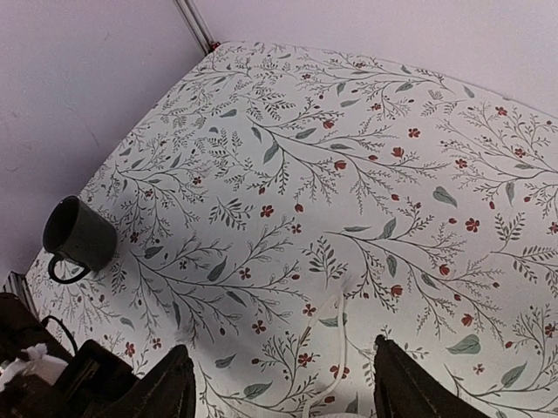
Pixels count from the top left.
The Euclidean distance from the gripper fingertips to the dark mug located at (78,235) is 36 cm.
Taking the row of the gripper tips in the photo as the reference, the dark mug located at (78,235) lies above it.
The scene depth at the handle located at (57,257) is 32 cm.
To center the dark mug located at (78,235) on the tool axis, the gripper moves 27 cm left and 9 cm down.
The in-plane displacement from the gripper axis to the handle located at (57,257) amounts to 31 cm left and 11 cm down.
